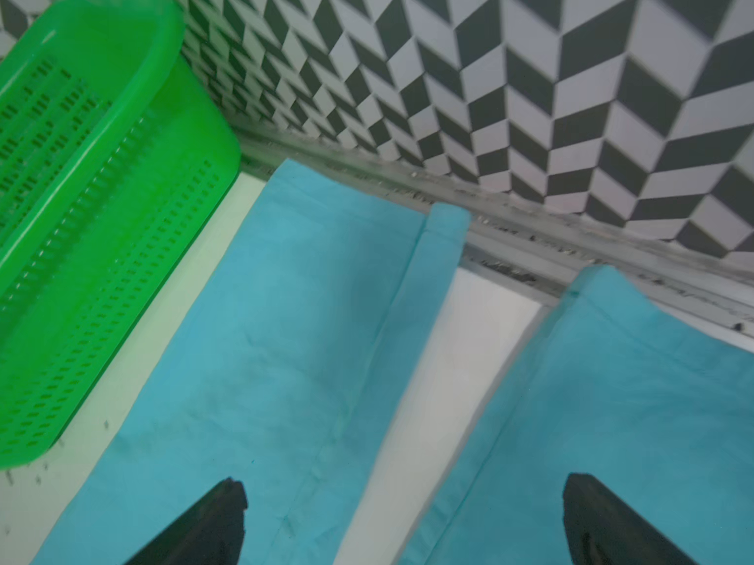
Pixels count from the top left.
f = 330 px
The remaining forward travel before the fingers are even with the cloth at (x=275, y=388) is 102 millimeters.
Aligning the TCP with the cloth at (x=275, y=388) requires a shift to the left.
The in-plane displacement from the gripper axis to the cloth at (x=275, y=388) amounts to 69 millimeters to the left and 55 millimeters down.
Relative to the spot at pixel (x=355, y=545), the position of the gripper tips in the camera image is higher.
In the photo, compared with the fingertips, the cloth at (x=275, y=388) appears higher.
